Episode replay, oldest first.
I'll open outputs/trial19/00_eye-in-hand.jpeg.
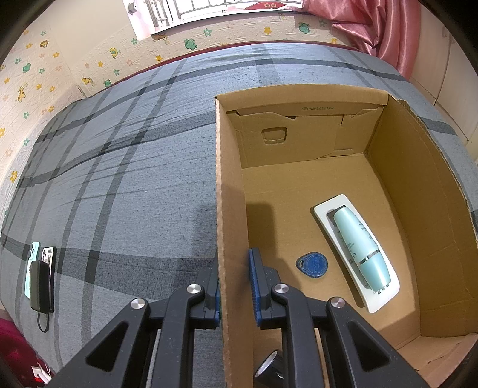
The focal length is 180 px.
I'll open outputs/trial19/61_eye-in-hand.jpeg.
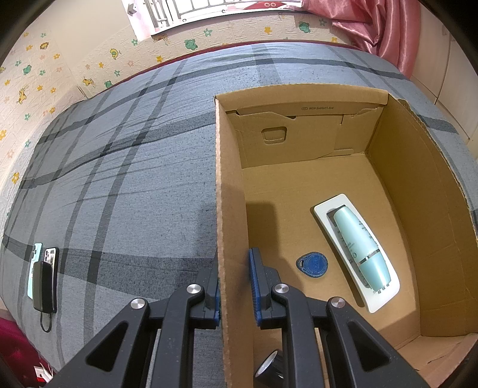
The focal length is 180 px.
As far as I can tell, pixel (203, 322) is 0.066 m from the camera.
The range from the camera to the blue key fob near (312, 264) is 0.171 m.
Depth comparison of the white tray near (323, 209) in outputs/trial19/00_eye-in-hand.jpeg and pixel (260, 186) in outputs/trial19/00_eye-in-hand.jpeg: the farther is pixel (260, 186) in outputs/trial19/00_eye-in-hand.jpeg.
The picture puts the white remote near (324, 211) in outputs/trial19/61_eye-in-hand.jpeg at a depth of 0.185 m.
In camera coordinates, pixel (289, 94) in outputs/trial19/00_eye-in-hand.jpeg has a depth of 0.155 m.
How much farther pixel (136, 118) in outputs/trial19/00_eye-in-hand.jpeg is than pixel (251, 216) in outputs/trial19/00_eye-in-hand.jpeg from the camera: 0.190 m.
